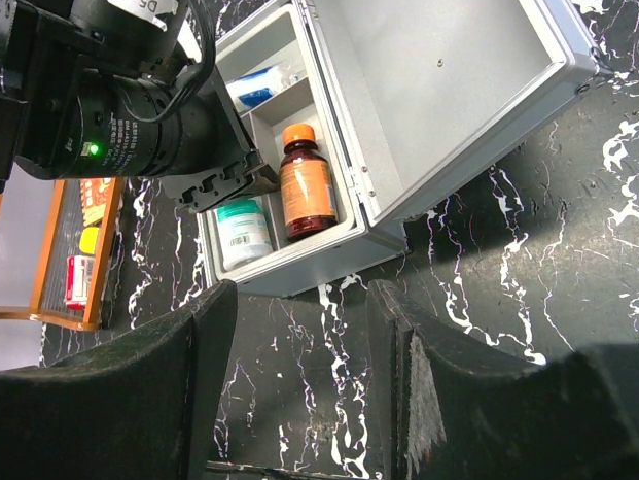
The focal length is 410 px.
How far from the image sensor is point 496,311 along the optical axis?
1.142ft

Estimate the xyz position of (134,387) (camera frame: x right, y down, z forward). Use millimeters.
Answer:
(-29, 23, 64)

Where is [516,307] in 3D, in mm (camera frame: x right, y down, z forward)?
(167, 57, 341)

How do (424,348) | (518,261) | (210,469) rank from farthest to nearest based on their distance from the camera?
(210,469) > (518,261) > (424,348)

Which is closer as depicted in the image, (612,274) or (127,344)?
(127,344)

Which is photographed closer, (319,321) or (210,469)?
(319,321)

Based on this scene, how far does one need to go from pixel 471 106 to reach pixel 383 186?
0.272 feet

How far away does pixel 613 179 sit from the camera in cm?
32.1

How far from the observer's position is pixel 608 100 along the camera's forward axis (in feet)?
1.090

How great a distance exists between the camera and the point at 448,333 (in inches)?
3.60

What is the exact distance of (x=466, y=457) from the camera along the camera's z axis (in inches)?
2.42

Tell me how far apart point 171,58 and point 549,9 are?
18.4cm

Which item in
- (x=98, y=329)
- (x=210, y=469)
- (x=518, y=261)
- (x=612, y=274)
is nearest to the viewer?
(x=612, y=274)

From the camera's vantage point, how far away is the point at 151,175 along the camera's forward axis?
0.247 metres

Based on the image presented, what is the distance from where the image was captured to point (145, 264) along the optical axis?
0.595 metres

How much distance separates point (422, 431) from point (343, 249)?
25.4 cm

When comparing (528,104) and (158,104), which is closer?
(528,104)

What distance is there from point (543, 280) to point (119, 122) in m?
0.329

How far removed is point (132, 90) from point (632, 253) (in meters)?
0.362

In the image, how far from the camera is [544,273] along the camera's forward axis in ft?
1.097

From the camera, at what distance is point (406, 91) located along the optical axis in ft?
0.983

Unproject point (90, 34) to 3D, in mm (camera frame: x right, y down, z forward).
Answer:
(-100, -90, 176)

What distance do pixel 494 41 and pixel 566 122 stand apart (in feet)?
0.529
